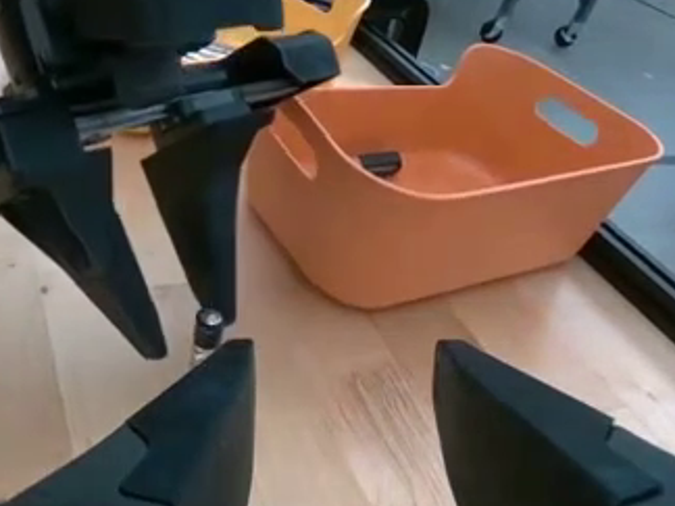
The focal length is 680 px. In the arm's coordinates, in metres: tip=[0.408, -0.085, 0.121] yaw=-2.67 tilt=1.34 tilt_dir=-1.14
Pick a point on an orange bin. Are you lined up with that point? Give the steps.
Orange bin: pixel (501, 194)
Where the gripper would land if lowered straight down: below the image
Error right in the image ≈ 0.089 m
Error up in the image ≈ 0.170 m
Image right, in the arm's axes = (cos(yaw), sin(yaw)) = (cos(-2.67), sin(-2.67)) = (-0.891, -0.454)
Image up, in the arm's axes = (-sin(yaw), cos(yaw)) = (0.454, -0.891)
Move = error right * image right + error up * image up = 0.089 * (-0.891, -0.454) + 0.170 * (0.454, -0.891) = (-0.002, -0.192) m
Goal = tip + move = (0.408, -0.085) + (-0.002, -0.192) = (0.406, -0.277) m
Length of the move = sqrt((-0.002)^2 + (-0.192)^2) = 0.192 m
Lined up (within 0.02 m)? 0.192 >= 0.02, so no
